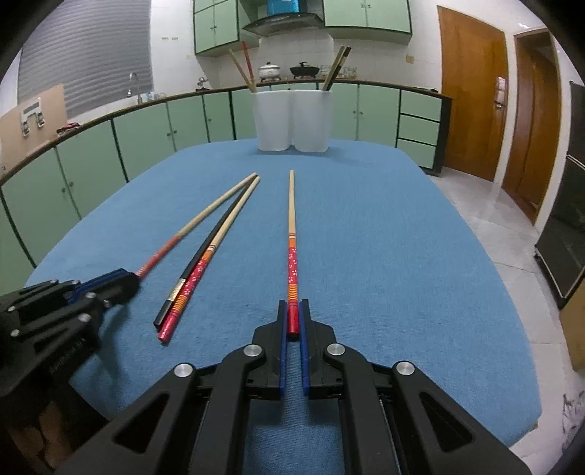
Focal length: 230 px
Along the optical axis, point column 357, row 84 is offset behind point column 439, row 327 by 55 in.
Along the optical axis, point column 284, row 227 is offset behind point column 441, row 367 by 4 in.
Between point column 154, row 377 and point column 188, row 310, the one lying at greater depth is point column 188, row 310.
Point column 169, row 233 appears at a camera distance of 8 in.
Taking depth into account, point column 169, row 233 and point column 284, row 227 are 5 in apart.
